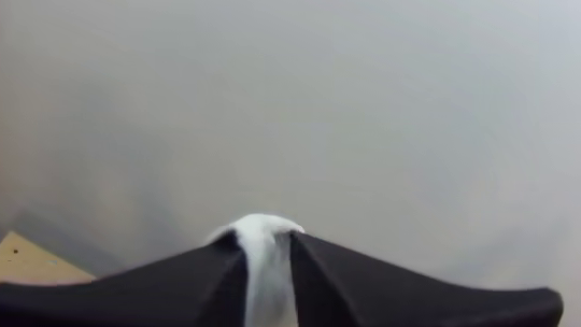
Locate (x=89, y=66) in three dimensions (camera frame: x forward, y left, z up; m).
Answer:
(0.420, 0.260, 0.125)

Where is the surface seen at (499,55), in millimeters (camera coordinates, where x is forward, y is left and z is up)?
(442, -293, 146)

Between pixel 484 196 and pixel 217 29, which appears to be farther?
pixel 484 196

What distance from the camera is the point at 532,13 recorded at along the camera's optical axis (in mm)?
413

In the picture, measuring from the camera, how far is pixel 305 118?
1.548 ft

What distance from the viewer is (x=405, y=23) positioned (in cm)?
42.0

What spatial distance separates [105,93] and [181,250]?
0.876 ft

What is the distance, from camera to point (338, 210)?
0.540 m

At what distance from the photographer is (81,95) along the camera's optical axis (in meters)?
0.437

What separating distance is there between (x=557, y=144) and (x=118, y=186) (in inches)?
27.91

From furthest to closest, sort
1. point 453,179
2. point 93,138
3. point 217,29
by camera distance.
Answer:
1. point 453,179
2. point 93,138
3. point 217,29

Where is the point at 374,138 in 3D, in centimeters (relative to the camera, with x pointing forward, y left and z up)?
(49.0, -11.4, 3.3)

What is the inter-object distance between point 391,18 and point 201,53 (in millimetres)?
235

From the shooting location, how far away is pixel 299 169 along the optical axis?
505 millimetres

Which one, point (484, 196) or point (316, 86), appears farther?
point (484, 196)

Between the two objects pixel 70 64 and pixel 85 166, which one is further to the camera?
pixel 85 166

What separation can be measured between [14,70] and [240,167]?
363mm

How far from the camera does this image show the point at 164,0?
1.288 feet

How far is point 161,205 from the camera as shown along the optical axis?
1.703ft

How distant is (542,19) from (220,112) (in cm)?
48.0

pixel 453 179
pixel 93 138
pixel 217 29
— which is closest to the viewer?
pixel 217 29

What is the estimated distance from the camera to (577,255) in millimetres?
656

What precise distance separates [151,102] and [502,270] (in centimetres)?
70.3
